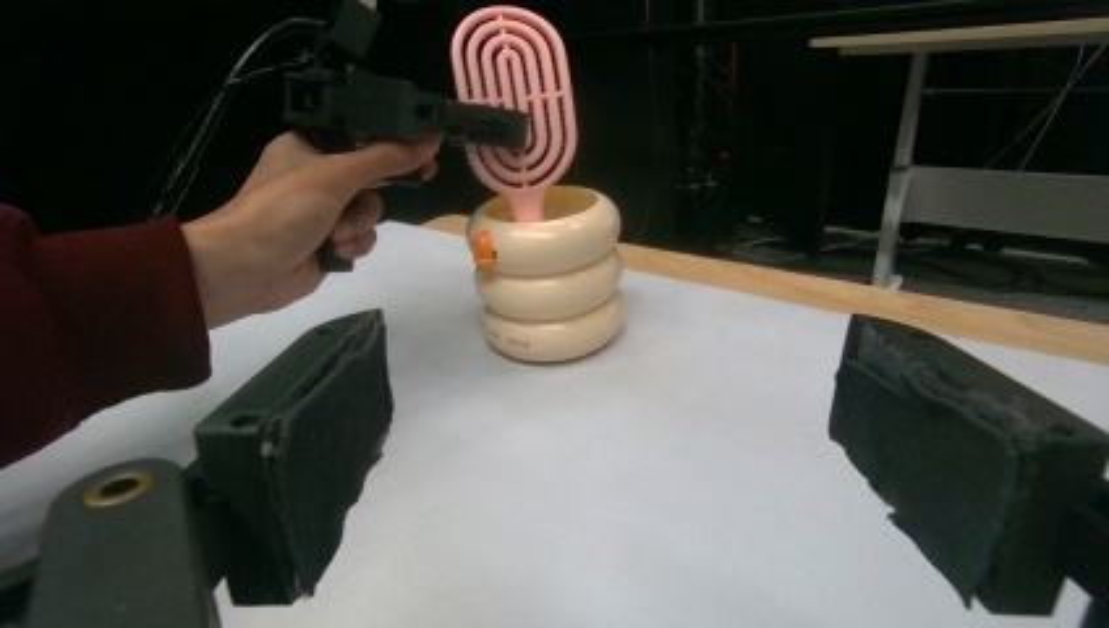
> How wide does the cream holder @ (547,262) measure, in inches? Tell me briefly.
3.8in
